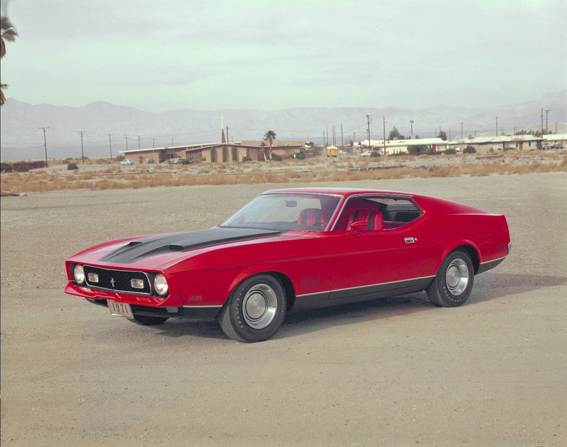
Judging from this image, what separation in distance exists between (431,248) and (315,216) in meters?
1.29

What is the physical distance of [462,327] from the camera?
20.8 ft

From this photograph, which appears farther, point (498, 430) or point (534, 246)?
point (534, 246)

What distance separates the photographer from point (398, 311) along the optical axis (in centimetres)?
716

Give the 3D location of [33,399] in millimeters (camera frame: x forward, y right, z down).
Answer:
(4445, -1582, 1113)

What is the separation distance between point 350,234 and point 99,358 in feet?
7.90

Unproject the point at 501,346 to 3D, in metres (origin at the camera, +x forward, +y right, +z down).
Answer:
(5.57, 1.73, 0.98)

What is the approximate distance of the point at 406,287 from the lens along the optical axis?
6801 mm

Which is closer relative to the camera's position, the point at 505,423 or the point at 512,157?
the point at 505,423

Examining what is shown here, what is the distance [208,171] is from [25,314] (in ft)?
205

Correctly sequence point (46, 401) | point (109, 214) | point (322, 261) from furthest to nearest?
1. point (109, 214)
2. point (322, 261)
3. point (46, 401)

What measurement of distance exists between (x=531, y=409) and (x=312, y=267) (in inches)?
94.2

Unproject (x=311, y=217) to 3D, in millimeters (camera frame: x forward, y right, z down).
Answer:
(6547, 262, -58)

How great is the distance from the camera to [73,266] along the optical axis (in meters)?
6.08

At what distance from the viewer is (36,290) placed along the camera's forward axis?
9062mm

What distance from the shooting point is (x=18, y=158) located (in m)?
3.42

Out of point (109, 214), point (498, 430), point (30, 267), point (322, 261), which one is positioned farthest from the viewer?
point (109, 214)

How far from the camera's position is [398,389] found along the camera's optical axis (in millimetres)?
4465

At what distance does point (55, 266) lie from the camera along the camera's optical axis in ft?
37.1

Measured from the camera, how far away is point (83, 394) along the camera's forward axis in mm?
4523

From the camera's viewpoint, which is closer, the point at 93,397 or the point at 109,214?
the point at 93,397

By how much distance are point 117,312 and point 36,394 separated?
1182mm

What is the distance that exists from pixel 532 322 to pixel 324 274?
2.08 metres
